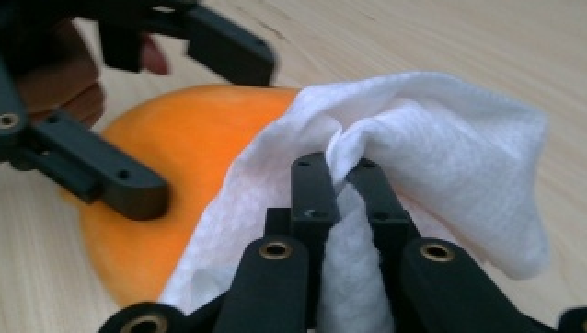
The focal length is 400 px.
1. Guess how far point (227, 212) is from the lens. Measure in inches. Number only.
3.8
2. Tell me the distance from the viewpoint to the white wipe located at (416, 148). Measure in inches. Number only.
3.9
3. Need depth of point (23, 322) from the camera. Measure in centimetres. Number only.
19.3
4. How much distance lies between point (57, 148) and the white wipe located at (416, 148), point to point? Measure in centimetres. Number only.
9.7
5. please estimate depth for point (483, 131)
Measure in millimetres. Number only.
107
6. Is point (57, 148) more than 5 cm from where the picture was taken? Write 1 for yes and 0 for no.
1
